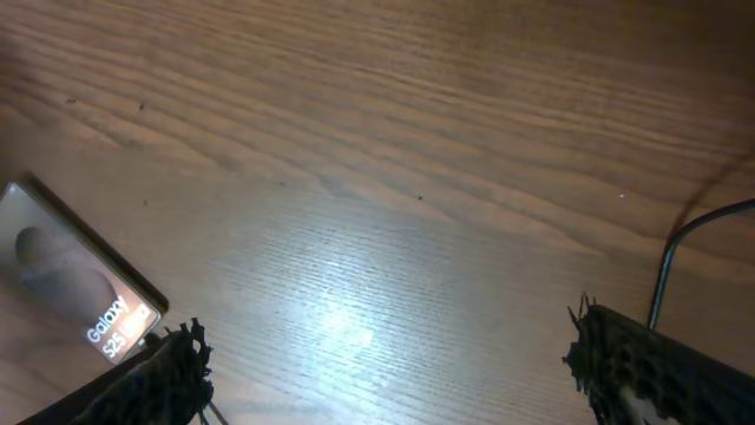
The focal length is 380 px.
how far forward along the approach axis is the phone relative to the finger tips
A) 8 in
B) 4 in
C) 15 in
A)
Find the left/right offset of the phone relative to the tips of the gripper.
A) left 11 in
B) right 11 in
A)
